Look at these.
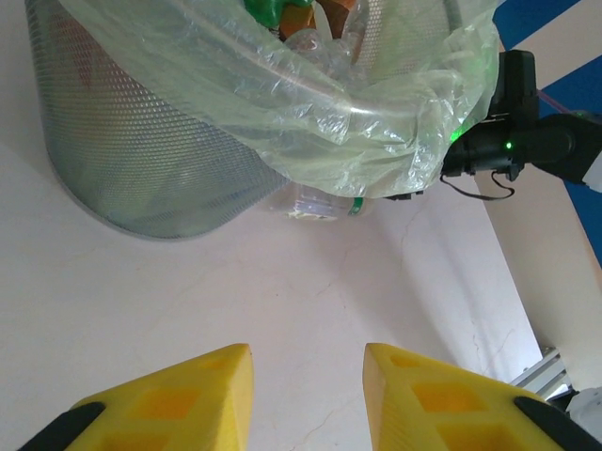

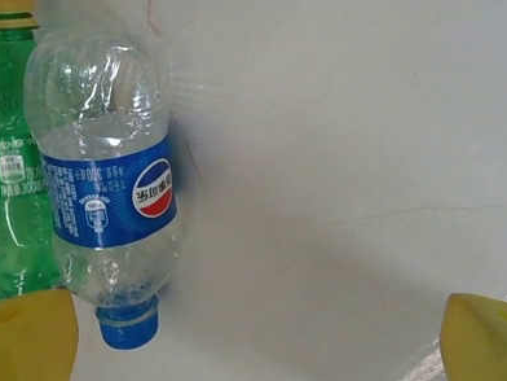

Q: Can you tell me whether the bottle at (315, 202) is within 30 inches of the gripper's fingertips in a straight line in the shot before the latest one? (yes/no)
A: yes
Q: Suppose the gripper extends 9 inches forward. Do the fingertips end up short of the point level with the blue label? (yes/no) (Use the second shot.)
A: no
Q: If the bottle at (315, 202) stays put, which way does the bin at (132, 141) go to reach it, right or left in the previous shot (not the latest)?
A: right
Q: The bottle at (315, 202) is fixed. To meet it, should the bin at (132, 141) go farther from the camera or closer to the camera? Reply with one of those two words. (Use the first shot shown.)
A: farther
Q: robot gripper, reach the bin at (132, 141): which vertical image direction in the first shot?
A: up
